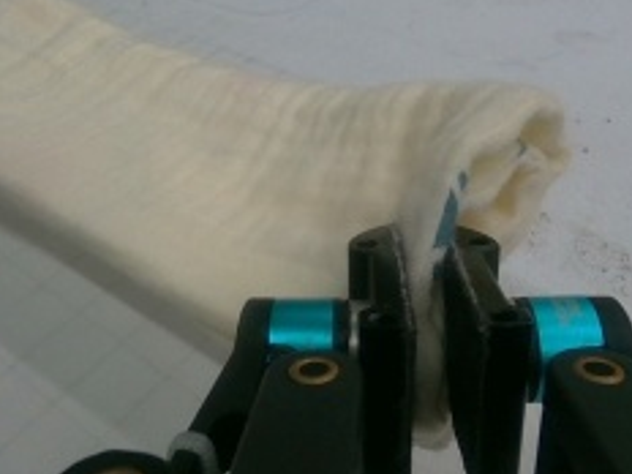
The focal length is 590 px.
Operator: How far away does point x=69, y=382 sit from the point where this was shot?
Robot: 169 mm
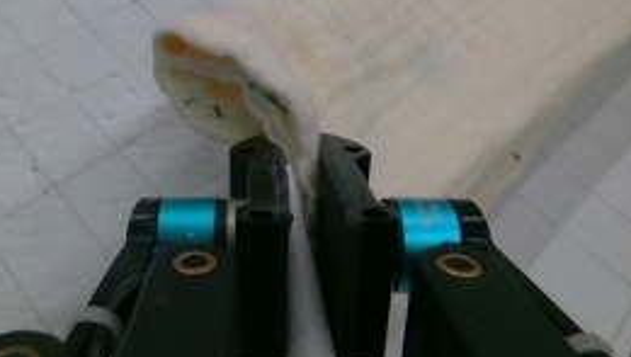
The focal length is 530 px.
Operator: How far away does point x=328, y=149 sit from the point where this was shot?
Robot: 99 mm
